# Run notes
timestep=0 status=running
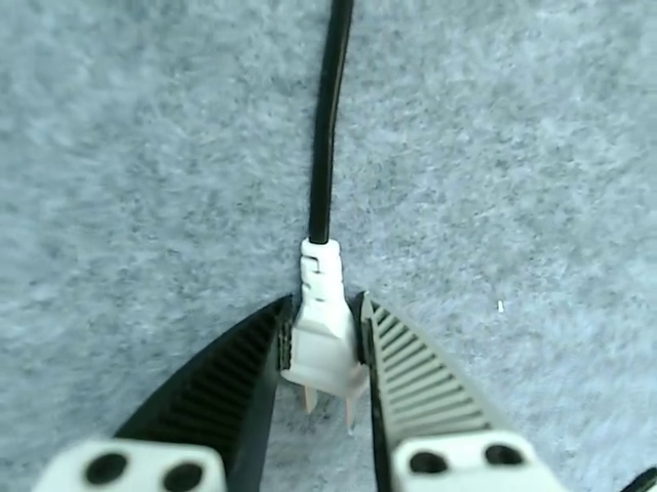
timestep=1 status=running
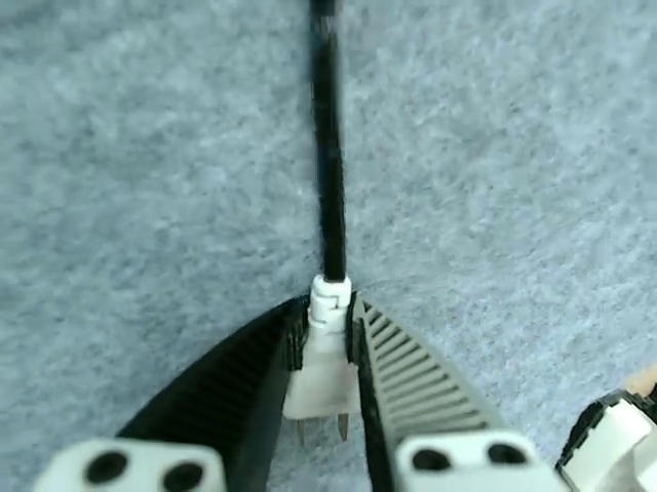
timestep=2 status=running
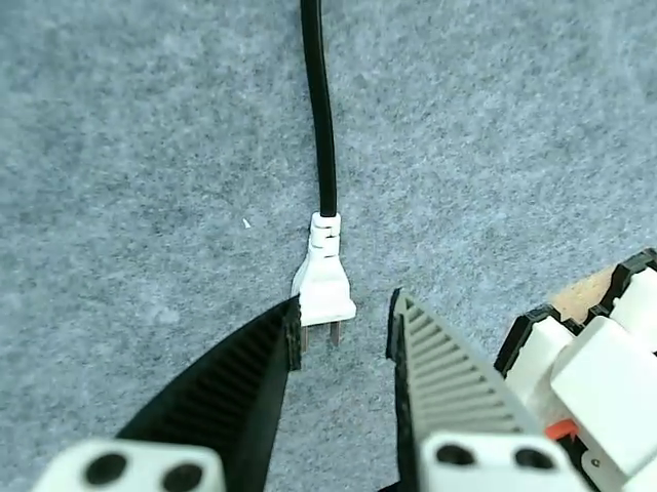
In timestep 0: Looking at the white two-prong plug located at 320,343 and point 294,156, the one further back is the white two-prong plug located at 320,343.
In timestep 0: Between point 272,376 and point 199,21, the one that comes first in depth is point 199,21.
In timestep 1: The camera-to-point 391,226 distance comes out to 114 millimeters.
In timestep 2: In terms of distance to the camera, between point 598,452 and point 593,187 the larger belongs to point 598,452.
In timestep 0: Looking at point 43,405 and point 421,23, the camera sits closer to point 421,23.
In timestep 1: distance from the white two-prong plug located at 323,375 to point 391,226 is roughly 46 millimeters
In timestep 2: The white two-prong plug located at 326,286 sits 162 millimeters from the camera.
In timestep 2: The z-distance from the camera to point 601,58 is 151 millimeters.
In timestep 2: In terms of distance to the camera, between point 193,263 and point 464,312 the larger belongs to point 464,312.
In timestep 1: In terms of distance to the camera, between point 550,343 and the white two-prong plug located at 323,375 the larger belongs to point 550,343.
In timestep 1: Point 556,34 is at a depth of 99 millimeters.
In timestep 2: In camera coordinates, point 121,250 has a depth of 137 millimeters.
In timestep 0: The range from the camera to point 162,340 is 120 millimeters.
